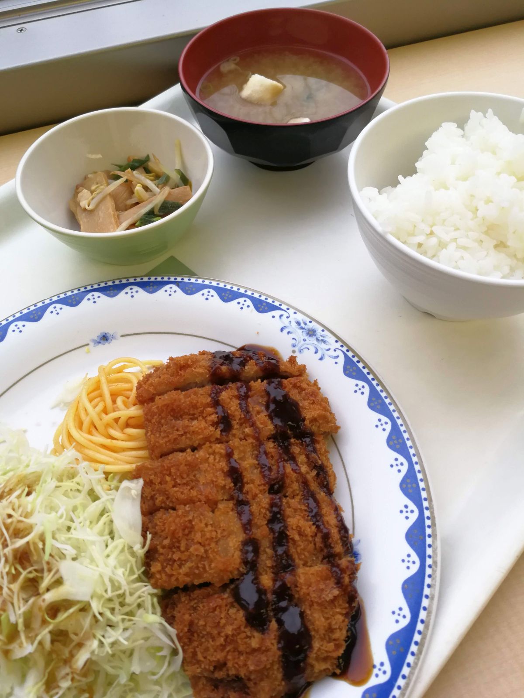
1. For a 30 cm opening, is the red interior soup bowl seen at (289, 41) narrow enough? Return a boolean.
True
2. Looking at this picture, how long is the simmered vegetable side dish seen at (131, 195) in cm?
6.7 cm
